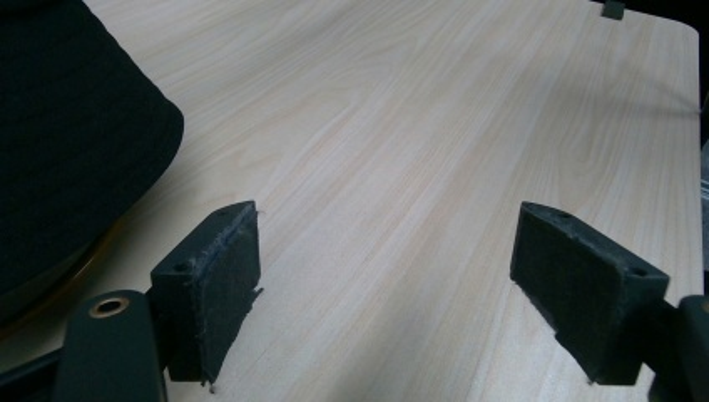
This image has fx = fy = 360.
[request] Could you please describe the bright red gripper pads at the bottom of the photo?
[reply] The gripper pads are actually black rather than bright red, and they look worn with frayed edges.
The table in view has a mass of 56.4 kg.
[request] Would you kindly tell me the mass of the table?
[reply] 56.4 kg
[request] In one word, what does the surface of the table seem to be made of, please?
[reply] Wood
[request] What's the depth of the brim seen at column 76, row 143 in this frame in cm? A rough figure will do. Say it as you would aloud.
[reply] Thirteen centimetres.
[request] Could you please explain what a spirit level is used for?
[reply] A spirit level is used to check whether a surface is perfectly horizontal or vertical.
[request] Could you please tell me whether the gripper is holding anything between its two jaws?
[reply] No, there is nothing between the two jaws.
